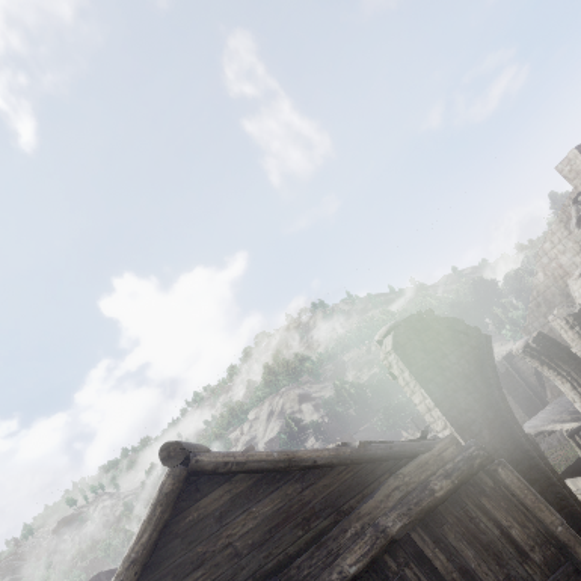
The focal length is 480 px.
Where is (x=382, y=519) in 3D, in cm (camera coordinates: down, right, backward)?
(405, 162, -804)

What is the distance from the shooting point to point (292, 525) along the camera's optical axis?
8028 millimetres

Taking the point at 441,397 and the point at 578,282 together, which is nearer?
the point at 441,397

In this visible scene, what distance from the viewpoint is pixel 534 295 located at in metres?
26.4

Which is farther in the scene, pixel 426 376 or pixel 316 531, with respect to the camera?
pixel 426 376

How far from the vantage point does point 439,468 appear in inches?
338

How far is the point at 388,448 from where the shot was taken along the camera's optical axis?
8707 mm

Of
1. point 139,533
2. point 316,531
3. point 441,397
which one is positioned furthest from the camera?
point 441,397

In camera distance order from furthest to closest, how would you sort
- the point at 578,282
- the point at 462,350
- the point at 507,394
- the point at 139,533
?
the point at 507,394 → the point at 578,282 → the point at 462,350 → the point at 139,533

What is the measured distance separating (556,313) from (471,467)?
33.6 feet

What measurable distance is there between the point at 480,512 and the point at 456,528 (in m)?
0.55

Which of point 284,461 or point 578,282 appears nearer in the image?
point 284,461

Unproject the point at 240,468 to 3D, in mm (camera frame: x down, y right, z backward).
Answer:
(3136, -853, -8151)

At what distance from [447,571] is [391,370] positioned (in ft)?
19.7

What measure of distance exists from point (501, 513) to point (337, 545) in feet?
9.96

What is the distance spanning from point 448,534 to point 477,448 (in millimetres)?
1668

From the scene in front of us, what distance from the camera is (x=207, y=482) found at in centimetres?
812

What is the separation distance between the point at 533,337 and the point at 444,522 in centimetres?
843

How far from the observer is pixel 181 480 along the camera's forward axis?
311 inches

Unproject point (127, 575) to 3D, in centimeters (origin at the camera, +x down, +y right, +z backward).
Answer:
(454, -256, -730)

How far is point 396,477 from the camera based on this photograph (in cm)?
850

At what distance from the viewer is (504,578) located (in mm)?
7708

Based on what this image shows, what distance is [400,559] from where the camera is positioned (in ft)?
25.6
